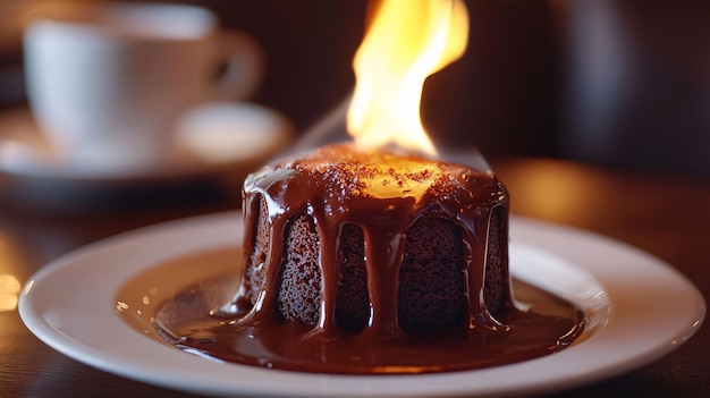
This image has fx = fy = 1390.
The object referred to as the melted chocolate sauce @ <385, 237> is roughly 11.4 centimetres long.
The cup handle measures 2.0 centimetres across.
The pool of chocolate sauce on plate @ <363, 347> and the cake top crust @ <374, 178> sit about 5.0 centimetres from each other.
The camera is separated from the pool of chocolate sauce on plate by 36.3 centimetres.
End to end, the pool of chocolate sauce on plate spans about 11.0 centimetres.
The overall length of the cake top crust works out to 6.9 centimetres.
